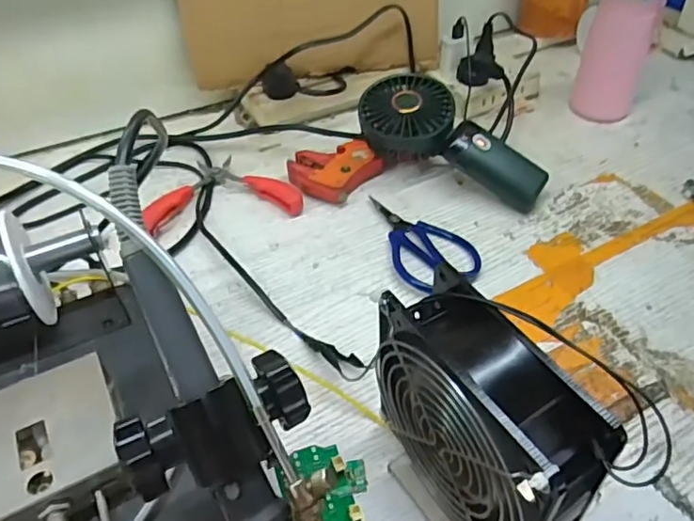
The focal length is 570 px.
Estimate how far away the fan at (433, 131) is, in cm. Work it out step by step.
Edges: (360, 98), (548, 175)
Actual size across the view ≈ 18.8 cm
Size in pixels = √((548 − 360)² + (175 − 98)²) = 203 px
Distance from the camera = focal length × actual size / size in pixels = 570 × 18.8 / 203 = 52.8 cm
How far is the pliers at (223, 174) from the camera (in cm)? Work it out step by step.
Edges: (142, 211), (301, 191)
Actual size across the view ≈ 14.7 cm
Size in pixels = √((301 − 142)² + (211 − 191)²) = 160 px
Distance from the camera = focal length × actual size / size in pixels = 570 × 14.7 / 160 = 52.4 cm
